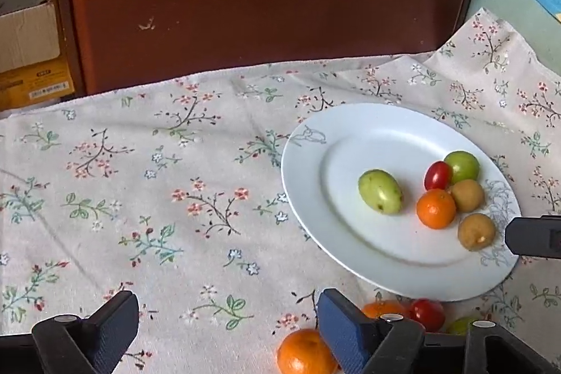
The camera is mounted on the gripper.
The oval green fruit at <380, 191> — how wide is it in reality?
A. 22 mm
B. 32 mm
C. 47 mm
B

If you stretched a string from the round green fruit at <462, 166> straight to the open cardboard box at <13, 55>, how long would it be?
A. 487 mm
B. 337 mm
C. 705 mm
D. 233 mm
A

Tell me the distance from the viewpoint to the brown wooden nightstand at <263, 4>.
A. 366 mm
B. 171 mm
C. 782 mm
A

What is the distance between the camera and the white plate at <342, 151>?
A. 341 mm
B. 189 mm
A

